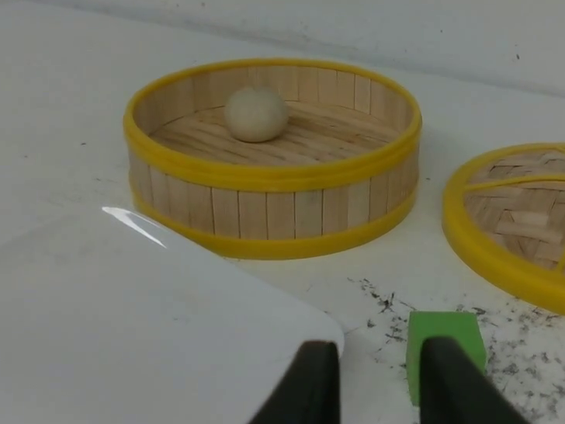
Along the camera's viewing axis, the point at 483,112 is 684 mm out.
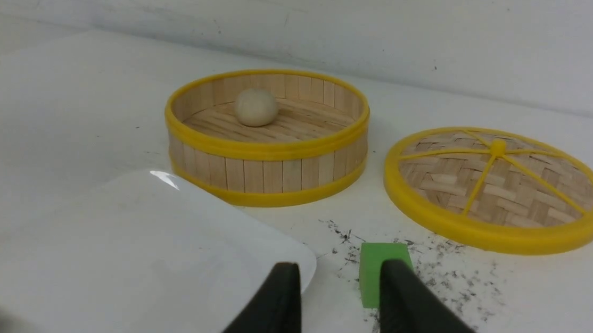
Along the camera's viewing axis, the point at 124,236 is 426 mm out.
